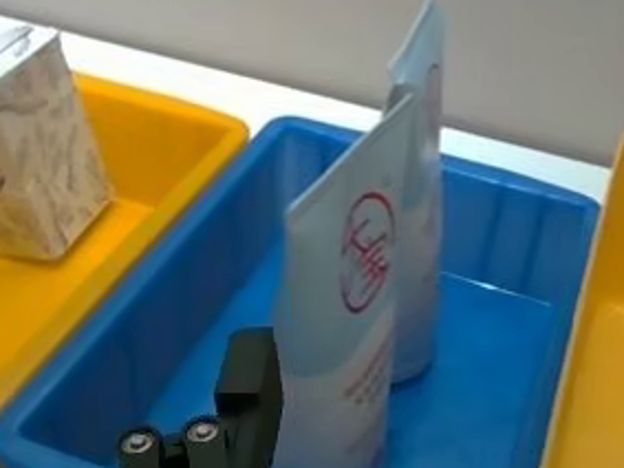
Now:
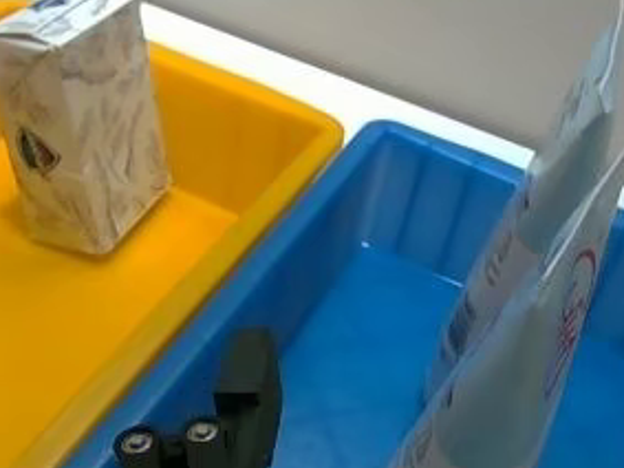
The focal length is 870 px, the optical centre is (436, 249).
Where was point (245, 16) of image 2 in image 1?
[182, 39]
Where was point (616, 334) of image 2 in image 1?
[514, 279]
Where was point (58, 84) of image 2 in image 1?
out of view
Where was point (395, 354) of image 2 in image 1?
hidden
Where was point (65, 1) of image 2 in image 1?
out of view
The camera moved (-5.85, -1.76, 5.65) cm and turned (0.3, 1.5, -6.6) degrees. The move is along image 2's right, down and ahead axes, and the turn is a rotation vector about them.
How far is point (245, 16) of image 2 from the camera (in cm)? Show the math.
In image 1: (182, 39)
Lens distortion: small
Corrected for the turn = (182, 39) rotated by (-0.3, -1.5, 6.6) degrees = (183, 13)
Parallax in x = 183 - 245 = -62 px
Pixels from centre = 183 - 436 = -253 px
Depth = (focal length · move right - pixels from centre · move ahead) / parallax = (870 · (-5.85) - (-253) · 5.65) / (-62) = (-5089.5 - (-1429.45)) / (-62) = -3660.05 / (-62) = 59.0 cm
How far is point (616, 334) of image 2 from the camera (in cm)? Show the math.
In image 1: (514, 279)
Lens distortion: small
Corrected for the turn = (514, 279) rotated by (-0.3, -1.5, 6.6) degrees = (487, 291)
Parallax in x = 487 - 616 = -129 px
Pixels from centre = 487 - 436 = 51 px
Depth = (focal length · move right - pixels from centre · move ahead) / parallax = (870 · (-5.85) - 51 · 5.65) / (-129) = (-5089.5 - 288.15) / (-129) = -5377.65 / (-129) = 41.7 cm
